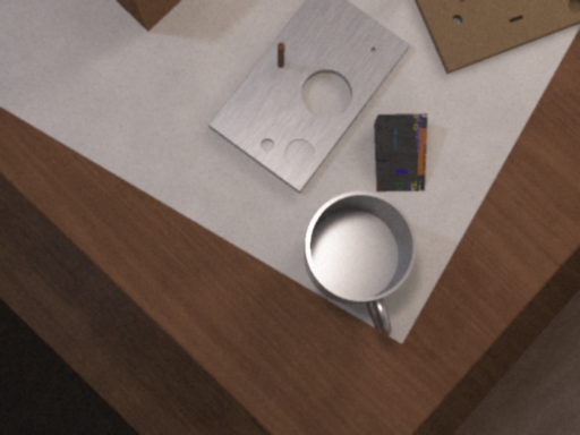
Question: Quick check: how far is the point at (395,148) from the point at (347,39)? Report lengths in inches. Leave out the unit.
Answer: 4.8

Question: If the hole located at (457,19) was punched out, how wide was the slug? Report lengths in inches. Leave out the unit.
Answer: 0.4

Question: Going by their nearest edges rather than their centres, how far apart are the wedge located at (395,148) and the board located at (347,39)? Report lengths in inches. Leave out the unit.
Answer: 0.7

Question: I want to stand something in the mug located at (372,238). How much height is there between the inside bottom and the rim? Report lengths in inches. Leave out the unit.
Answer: 3.3

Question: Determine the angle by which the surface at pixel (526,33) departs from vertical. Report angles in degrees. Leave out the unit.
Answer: 89

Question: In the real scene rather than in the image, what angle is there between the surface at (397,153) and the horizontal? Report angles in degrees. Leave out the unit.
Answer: 25

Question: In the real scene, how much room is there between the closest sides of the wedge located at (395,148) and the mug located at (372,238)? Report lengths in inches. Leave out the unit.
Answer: 0.8

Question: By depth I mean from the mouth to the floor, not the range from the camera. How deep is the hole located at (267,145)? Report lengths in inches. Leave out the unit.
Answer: 0.3

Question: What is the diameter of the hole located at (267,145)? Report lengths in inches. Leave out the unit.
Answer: 0.5

